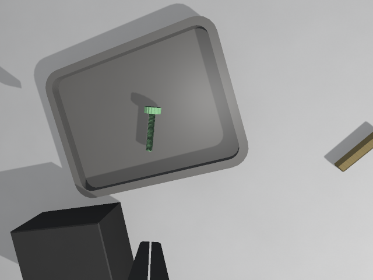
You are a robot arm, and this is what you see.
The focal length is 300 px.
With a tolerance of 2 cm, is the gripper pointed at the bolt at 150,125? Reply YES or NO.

NO

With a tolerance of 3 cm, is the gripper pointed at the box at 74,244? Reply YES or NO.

NO

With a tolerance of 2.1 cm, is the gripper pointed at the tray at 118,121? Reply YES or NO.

NO

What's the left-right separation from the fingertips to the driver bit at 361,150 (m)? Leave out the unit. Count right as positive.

0.125

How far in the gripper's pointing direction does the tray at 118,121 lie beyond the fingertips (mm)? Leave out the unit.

100

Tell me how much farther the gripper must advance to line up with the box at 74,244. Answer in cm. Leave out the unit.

5.6

